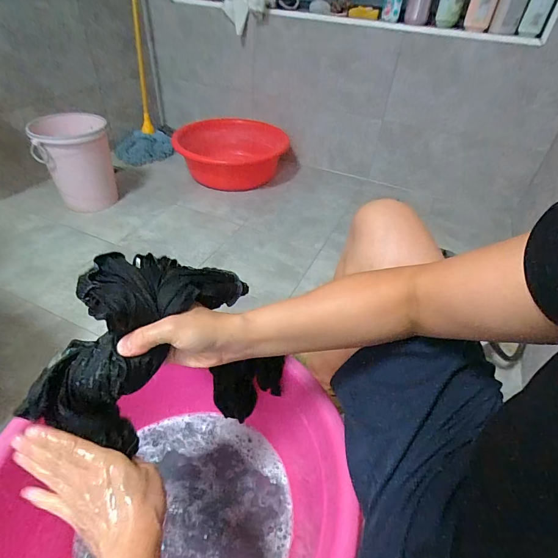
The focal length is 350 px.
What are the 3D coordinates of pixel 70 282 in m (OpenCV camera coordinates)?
(-0.587, 0.009, 0.981)

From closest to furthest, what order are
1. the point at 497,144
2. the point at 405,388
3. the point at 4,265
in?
the point at 405,388
the point at 4,265
the point at 497,144

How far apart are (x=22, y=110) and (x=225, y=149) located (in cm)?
77.2

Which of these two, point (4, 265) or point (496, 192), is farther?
point (496, 192)

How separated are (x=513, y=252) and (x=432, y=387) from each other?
0.185m

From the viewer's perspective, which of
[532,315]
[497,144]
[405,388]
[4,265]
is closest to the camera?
[532,315]

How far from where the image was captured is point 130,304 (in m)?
0.328

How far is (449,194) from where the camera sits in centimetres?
137.7

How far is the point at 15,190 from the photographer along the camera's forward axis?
4.314 feet

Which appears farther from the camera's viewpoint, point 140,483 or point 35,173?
point 35,173

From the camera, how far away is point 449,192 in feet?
4.511

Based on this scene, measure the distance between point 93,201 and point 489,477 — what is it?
4.508 ft

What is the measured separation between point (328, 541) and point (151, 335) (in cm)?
33.4

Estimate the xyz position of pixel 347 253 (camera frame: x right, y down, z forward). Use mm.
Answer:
(101, -37, 514)

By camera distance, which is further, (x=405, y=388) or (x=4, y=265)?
(x=4, y=265)

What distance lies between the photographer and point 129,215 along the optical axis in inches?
49.46

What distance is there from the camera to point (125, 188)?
137.1cm

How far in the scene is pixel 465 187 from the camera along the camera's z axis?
1359 millimetres

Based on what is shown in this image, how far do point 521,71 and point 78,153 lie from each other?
1.500 m

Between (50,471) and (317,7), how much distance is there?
154.4cm

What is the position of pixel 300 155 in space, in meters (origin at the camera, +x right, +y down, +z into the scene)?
(0.093, -0.545, 1.537)

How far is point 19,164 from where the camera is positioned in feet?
4.212

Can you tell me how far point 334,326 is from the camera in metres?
0.369
